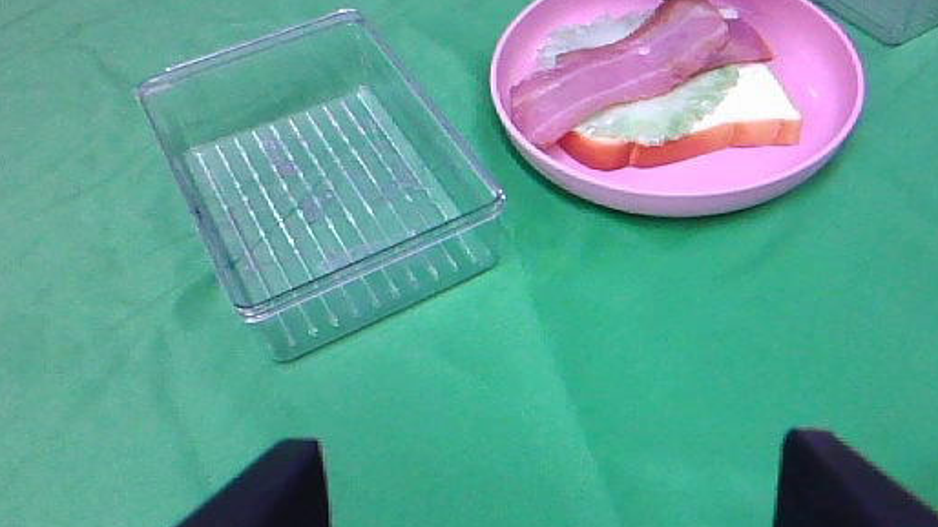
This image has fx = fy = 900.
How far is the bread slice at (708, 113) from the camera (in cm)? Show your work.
Actual size: about 12.9 cm
Edges: (562, 137), (789, 100)
Apparent size = sqrt((789 - 562)^2 + (137 - 100)^2) = 230 px
Depth = focal length * actual size / apparent size = 900 * 12.9 / 230 = 50.5 cm
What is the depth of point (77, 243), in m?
0.483
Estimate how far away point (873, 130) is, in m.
0.521
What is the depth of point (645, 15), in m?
0.564
